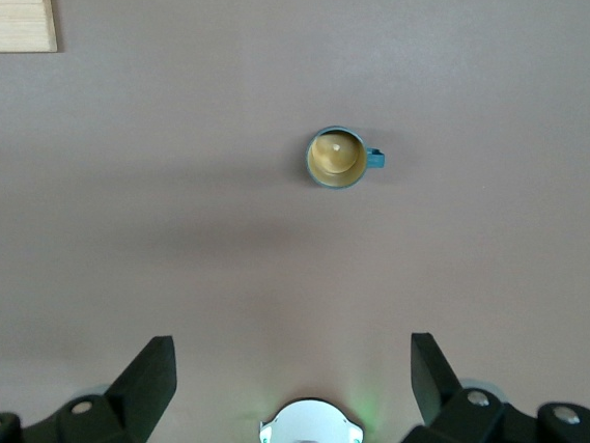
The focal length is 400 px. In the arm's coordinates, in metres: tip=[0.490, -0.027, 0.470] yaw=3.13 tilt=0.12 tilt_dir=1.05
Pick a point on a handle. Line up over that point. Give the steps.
Handle: at (375, 157)
Going straight down, the gripper lands at: (326, 168)
Gap right in the picture ≈ 0.072 m
Gap up in the picture ≈ 0.022 m
Picture right, in the arm's axes = (cos(yaw), sin(yaw)) = (cos(3.13), sin(3.13)) = (-1.000, 0.012)
Picture up, in the arm's axes = (-sin(yaw), cos(yaw)) = (-0.012, -1.000)
Move = gap right * picture right + gap up * picture up = 0.072 * (-1.000, 0.012) + 0.022 * (-0.012, -1.000) = (-0.072, -0.021) m
Target = tip + move = (0.490, -0.027) + (-0.072, -0.021) = (0.418, -0.048) m
Distance to move = sqrt((-0.072)^2 + (-0.021)^2) = 0.075 m
Lined up before moving (within 0.02 m)? 0.075 >= 0.02, so no
